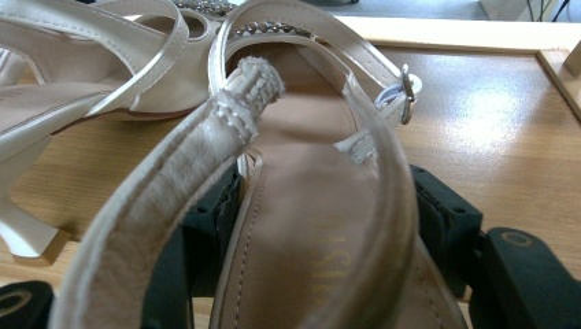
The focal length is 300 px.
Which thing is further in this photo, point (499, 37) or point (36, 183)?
point (499, 37)

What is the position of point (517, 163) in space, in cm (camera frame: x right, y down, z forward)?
(12.1, 0.0, 15.8)

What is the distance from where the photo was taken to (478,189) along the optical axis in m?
0.15

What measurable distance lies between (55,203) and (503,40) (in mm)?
320

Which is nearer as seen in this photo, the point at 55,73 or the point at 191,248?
the point at 191,248

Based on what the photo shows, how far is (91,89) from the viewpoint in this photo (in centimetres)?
12.6

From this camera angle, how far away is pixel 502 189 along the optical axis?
0.485ft

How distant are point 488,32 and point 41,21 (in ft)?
0.95

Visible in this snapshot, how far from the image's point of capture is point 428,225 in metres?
0.08

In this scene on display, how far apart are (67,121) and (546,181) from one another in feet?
0.71

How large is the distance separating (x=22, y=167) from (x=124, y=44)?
5.9 centimetres

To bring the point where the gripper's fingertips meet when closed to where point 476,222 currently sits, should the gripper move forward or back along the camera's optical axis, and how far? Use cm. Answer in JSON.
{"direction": "back", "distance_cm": 4.2}

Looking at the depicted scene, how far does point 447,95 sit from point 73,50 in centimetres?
21.9

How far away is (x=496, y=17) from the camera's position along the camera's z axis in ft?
4.83

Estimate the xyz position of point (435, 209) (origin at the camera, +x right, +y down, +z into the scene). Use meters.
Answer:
(0.038, 0.012, 0.077)

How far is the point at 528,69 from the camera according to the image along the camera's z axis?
0.21 m

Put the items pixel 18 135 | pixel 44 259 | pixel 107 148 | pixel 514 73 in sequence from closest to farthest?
pixel 18 135, pixel 44 259, pixel 107 148, pixel 514 73

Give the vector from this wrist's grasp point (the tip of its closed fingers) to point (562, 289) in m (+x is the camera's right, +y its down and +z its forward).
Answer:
(0.039, 0.015, -0.061)

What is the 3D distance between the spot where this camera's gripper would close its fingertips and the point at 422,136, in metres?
0.09

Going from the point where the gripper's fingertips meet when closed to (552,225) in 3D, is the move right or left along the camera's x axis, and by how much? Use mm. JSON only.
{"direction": "right", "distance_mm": 111}

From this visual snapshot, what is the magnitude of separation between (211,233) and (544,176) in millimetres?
171

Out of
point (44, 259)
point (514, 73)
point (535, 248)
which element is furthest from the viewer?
point (514, 73)

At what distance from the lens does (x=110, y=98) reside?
121 millimetres

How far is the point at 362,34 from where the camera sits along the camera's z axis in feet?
0.80

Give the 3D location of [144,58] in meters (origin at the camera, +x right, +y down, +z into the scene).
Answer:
(-0.063, -0.046, 0.127)

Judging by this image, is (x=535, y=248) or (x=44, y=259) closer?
(x=535, y=248)

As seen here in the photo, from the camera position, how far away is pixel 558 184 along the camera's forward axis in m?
0.15
